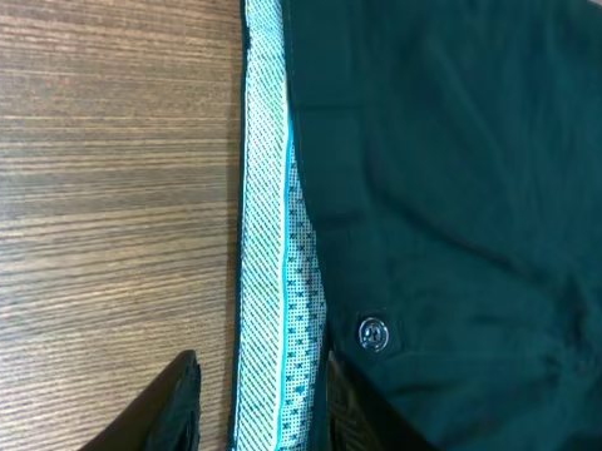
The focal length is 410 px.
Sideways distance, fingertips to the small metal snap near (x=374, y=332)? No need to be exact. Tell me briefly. Probably 5 centimetres right.
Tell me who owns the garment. Can't tell from the photo
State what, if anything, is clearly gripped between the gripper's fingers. Nothing clearly gripped; fingers are open
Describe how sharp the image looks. Somewhat soft, slightly blurry
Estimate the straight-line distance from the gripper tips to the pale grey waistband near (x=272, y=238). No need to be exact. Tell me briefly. Looks like 8 centimetres.
